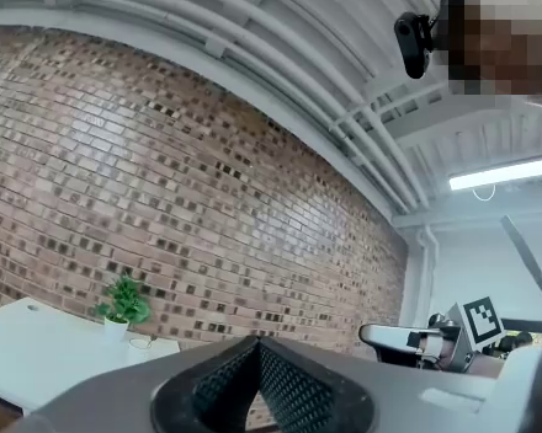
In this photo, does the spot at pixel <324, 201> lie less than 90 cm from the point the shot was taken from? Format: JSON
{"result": false}
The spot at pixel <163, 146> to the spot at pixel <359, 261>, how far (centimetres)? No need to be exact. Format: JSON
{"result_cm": 190}
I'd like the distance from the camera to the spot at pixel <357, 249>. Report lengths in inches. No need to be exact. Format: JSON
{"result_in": 70}
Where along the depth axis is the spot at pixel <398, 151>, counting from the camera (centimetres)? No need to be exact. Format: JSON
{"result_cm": 155}
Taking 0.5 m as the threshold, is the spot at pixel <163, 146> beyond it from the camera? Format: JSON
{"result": true}
